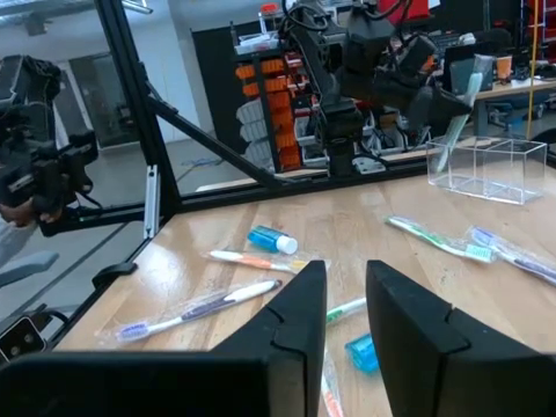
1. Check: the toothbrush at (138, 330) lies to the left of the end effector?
yes
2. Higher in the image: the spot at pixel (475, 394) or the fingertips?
In the image, the fingertips appear higher than the spot at pixel (475, 394).
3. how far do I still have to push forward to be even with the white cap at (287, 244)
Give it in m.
It's 0.372 metres.
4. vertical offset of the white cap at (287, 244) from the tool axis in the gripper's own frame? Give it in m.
The gripper should go 0.170 metres down.
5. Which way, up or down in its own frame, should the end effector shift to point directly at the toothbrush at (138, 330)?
The gripper should go down.
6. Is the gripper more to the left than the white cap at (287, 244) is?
no
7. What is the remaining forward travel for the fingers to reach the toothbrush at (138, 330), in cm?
About 23.1 centimetres.
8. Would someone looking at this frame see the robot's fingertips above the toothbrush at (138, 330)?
Yes.
